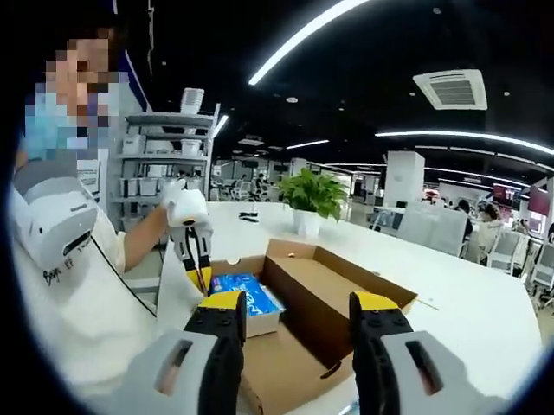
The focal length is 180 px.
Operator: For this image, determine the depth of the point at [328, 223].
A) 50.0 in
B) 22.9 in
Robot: A
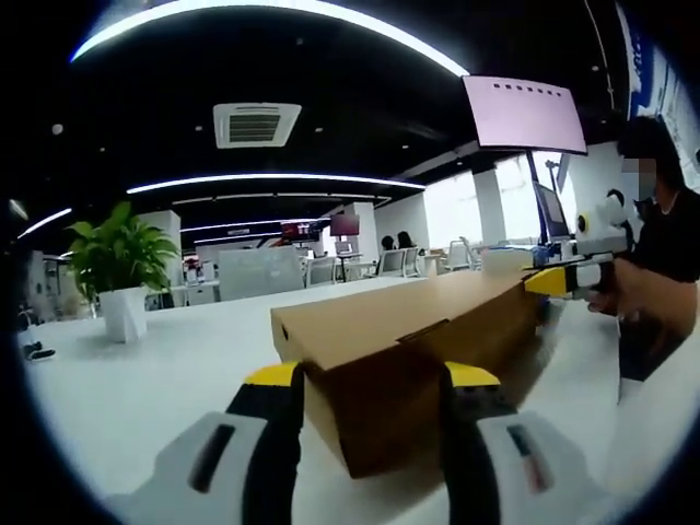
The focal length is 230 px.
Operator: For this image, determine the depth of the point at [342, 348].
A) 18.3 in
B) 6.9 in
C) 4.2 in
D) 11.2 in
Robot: C
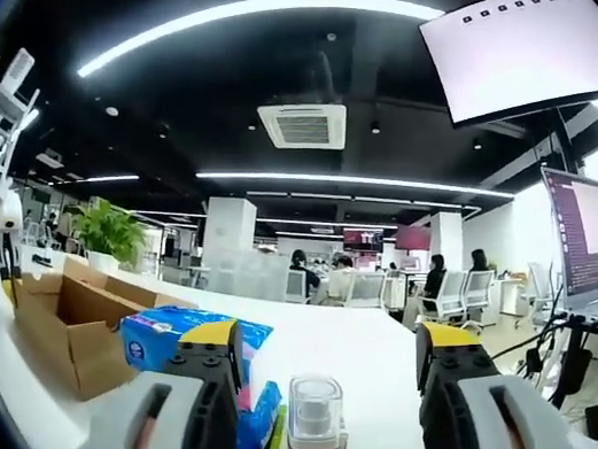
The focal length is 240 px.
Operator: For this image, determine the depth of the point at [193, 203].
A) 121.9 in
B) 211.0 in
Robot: B
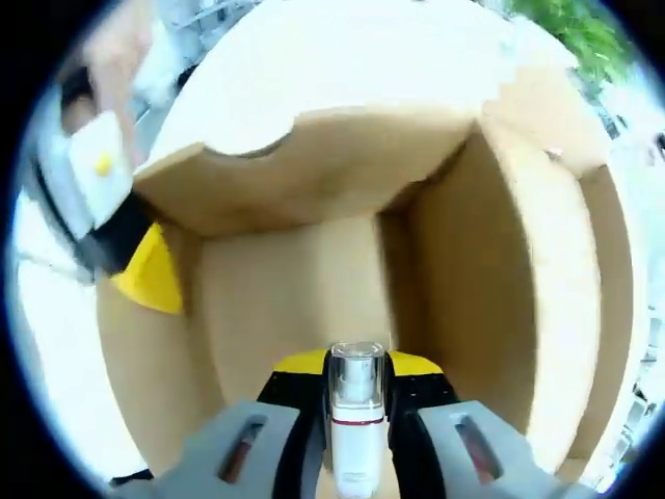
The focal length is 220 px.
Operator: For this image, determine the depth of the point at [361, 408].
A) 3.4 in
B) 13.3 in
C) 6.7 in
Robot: A
